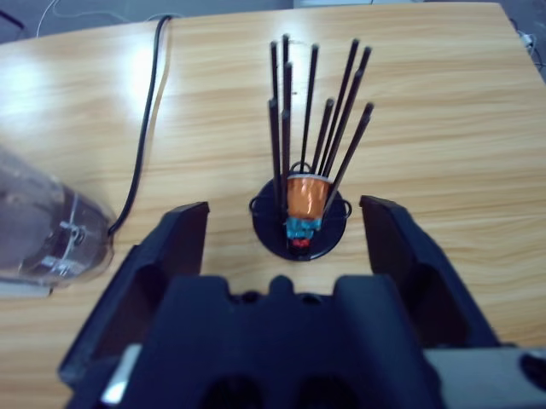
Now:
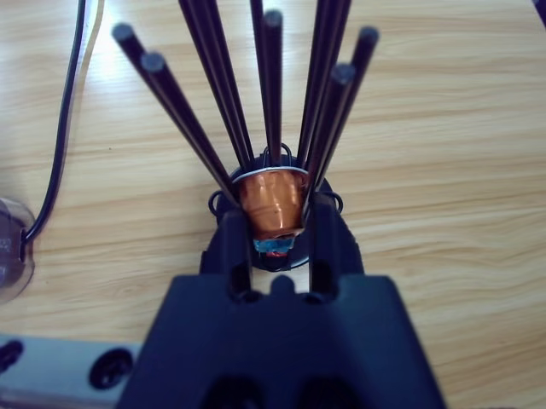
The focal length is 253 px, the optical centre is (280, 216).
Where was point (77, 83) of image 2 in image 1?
[151, 119]
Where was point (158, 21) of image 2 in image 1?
[210, 73]
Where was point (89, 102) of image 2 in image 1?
[159, 133]
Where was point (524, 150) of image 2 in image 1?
[514, 167]
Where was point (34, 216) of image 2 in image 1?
[116, 216]
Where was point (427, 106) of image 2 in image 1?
[425, 132]
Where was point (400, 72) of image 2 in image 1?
[401, 105]
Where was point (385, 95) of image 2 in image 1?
[388, 124]
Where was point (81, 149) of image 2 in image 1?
[153, 167]
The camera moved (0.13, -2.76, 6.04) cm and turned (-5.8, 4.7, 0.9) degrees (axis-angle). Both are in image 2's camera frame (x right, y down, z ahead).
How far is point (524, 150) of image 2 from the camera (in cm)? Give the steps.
In image 1: (514, 167)
Lens distortion: too large to triangulate
Depth ≈ 27.5 cm
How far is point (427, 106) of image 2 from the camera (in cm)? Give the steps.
In image 1: (425, 132)
Lens distortion: small
With the camera's turn undone = (425, 132) rotated by (5.8, -4.7, -0.9) degrees = (402, 105)
Shift in x = 402 - 427 = -25 px
Pixels from centre = 402 - 280 = 122 px
Depth = (focal length × move right - pixels from centre × move ahead) / shift = (253 × 0.13 - 122 × 6.04) / (-25) = (32.89 - 736.88) / (-25) = -703.99 / (-25) = 28.2 cm
